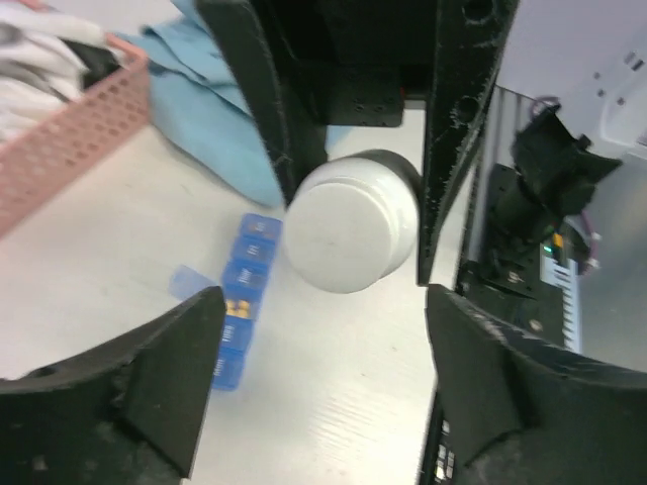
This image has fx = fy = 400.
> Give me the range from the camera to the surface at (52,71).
Somewhere near 0.368 m.
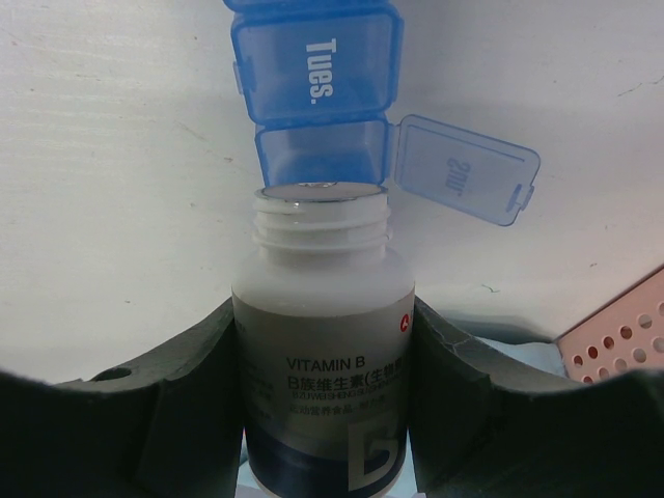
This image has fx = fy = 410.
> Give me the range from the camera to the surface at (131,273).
Somewhere near 0.185 m.
